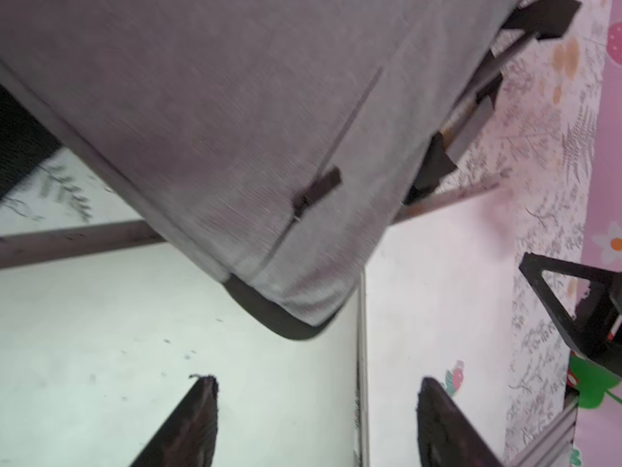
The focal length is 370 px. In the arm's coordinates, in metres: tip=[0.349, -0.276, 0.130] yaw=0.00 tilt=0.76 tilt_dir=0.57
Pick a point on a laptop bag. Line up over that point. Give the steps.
Laptop bag: at (204, 6)
Going straight down, the gripper lands at: (178, 274)
Offset right in the image ~ -0.002 m
Offset up in the image ~ 0.105 m
Image right, in the arm's axes = (cos(yaw), sin(yaw)) = (cos(0.00), sin(0.00)) = (1.000, 0.000)
Image up, in the arm's axes = (-sin(yaw), cos(yaw)) = (0.000, 1.000)
Move = offset right * image right + offset up * image up = -0.002 * (1.000, 0.000) + 0.105 * (0.000, 1.000) = (-0.002, 0.105) m
New position = tip + move = (0.349, -0.276) + (-0.002, 0.105) = (0.347, -0.171) m
Length of the move = sqrt((-0.002)**2 + 0.105**2) = 0.105 m
Lined up already (within 0.02 m)? 0.105 >= 0.02, so no
